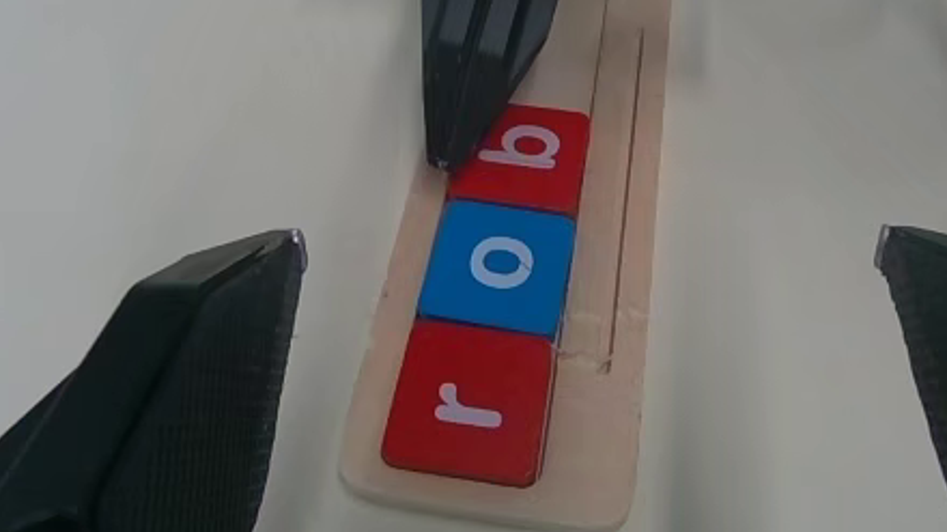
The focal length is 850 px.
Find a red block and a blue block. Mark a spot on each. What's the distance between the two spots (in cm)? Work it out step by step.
Red block: at (474, 386), depth ≈ 18.5 cm
Blue block: at (498, 261), depth ≈ 20.1 cm
Difference across the image ≈ 2.6 cm
Depth difference = 20.1 - 18.5 = 1.6 cm
Distance = √(difference across the image² + depth difference²) = √(2.6² + 1.6²) = 3.1 cm
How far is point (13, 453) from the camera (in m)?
0.061
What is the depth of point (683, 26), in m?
0.253
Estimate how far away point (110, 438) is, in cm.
6.1
